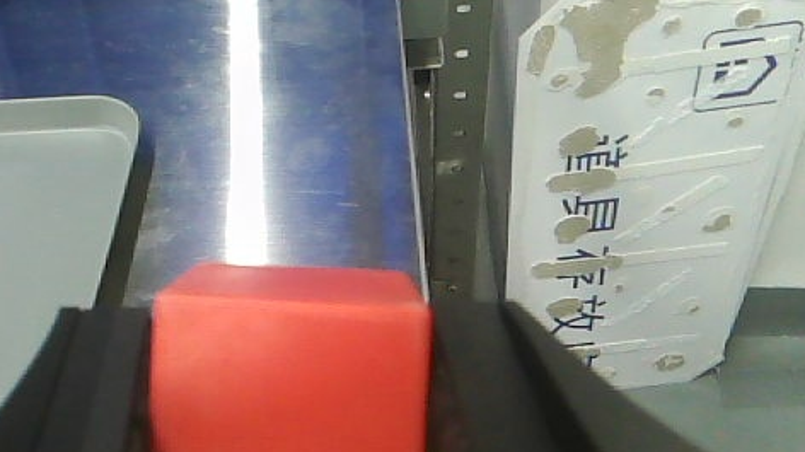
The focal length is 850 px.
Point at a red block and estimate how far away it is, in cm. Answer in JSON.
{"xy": [292, 408], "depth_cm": 9.9}
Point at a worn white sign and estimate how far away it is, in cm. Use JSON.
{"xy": [654, 162], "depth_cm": 94.9}
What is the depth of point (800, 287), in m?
1.16
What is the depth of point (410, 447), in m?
0.10
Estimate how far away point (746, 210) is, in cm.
100.6
